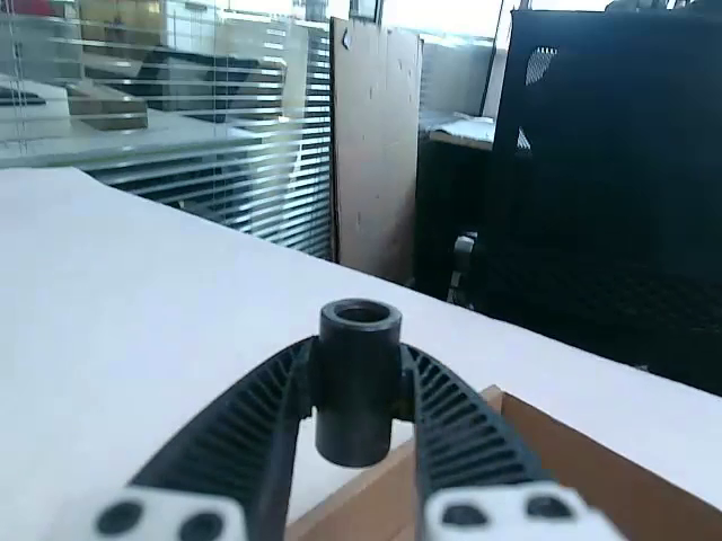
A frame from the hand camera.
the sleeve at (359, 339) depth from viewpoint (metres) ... 0.115
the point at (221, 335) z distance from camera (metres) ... 0.333
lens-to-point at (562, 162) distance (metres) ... 0.679
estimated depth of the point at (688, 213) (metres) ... 0.619
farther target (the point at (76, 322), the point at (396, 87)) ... point at (396, 87)
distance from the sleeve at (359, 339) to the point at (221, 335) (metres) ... 0.240
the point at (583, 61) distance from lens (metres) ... 0.643
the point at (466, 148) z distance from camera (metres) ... 1.416
